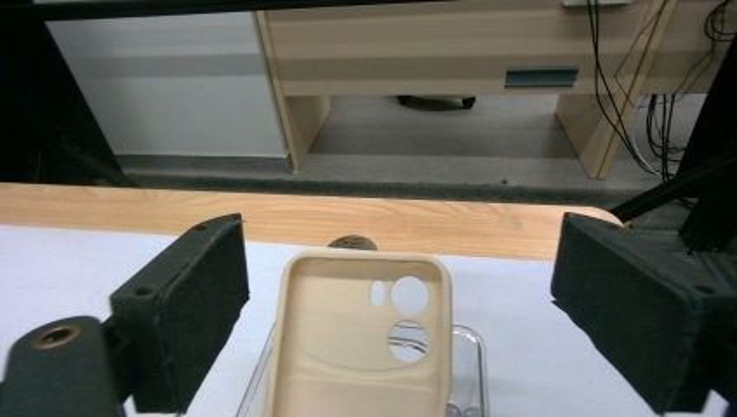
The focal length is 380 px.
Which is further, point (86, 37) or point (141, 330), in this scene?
point (86, 37)

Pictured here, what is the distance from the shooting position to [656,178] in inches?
53.06

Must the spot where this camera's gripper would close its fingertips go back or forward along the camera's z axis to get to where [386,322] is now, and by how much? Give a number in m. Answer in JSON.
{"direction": "forward", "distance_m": 0.066}

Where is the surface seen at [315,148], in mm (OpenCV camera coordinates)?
(-237, -268, 1717)

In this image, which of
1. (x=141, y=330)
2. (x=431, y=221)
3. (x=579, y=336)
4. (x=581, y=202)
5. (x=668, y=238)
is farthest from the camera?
(x=581, y=202)

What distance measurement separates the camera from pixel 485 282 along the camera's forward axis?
0.929 ft

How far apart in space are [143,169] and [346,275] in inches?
71.26

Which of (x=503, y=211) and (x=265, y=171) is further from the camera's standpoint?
(x=265, y=171)

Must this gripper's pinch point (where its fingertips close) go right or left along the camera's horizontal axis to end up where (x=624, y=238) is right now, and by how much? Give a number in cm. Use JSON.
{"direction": "right", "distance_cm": 4.5}

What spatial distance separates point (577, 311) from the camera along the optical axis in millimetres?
87

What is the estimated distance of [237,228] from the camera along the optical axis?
90mm

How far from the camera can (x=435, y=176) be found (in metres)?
1.472

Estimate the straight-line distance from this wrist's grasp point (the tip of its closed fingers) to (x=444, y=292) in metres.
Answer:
0.073

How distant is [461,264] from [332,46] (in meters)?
1.132

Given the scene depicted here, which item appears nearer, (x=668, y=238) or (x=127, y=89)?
(x=668, y=238)

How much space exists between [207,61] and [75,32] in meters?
0.494

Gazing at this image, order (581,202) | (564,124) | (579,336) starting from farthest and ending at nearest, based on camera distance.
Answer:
(564,124)
(581,202)
(579,336)

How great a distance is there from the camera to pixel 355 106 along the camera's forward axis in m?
2.033

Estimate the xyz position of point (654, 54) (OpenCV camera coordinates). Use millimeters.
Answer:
(833, -445, 1088)

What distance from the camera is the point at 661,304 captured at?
0.208ft

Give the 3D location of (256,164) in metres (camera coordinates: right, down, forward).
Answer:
(-0.467, -0.183, 1.586)

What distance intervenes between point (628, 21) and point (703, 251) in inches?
27.22

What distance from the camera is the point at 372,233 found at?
0.365 m

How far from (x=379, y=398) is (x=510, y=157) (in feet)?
4.961

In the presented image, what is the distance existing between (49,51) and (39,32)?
0.170 feet

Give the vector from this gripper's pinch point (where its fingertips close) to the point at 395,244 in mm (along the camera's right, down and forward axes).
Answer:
(17, 27, 238)

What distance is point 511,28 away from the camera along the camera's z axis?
1116mm
